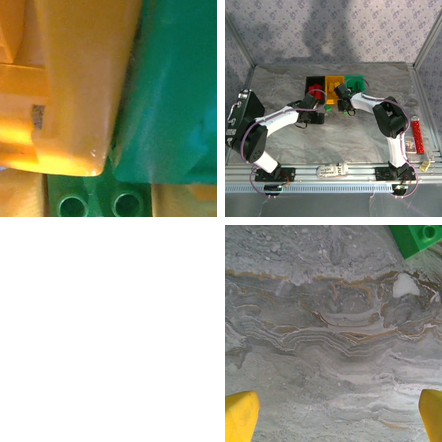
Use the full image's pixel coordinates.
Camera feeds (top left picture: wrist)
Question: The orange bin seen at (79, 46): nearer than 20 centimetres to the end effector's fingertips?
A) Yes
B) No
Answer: A

